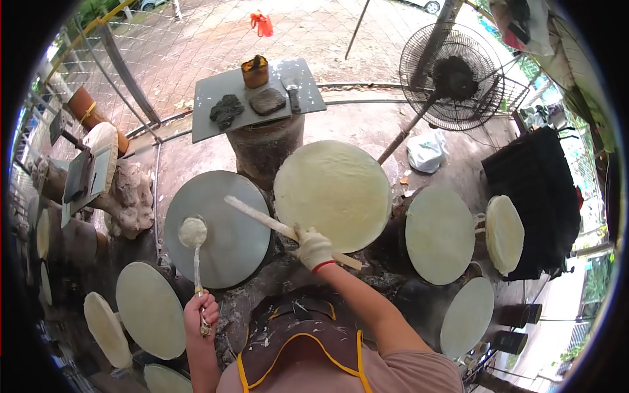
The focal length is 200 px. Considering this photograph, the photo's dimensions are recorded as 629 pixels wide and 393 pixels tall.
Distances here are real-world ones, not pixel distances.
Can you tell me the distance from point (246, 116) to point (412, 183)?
154.8 cm

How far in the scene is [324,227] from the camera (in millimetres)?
623

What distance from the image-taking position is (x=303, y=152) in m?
0.68

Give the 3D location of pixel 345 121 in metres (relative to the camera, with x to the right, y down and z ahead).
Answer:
(0.277, -0.733, 1.767)

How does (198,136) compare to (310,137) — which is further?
(310,137)

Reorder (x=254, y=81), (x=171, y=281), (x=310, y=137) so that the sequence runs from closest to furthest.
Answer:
1. (x=171, y=281)
2. (x=254, y=81)
3. (x=310, y=137)

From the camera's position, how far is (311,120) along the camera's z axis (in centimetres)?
171.1

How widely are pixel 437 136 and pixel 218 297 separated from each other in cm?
208.9

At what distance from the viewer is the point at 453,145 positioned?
74.94 inches

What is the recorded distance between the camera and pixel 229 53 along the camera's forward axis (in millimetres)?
2208

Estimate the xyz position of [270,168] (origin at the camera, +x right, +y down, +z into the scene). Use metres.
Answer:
(-0.215, -0.145, 0.916)

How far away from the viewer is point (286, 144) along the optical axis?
78.8 centimetres

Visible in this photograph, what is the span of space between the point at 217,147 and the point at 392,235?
4.968ft

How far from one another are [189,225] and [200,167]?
4.009 feet

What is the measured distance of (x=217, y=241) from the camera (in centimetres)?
57.1

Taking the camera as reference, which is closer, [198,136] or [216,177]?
[198,136]

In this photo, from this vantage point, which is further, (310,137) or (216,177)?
(310,137)

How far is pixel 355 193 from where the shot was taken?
65.9 cm

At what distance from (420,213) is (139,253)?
1.83 meters

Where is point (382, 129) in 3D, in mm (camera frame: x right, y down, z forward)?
(638, -669, 1775)

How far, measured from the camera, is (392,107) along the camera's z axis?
6.362ft

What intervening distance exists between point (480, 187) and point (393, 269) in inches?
77.73

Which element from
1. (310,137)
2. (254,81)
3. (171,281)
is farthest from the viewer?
(310,137)
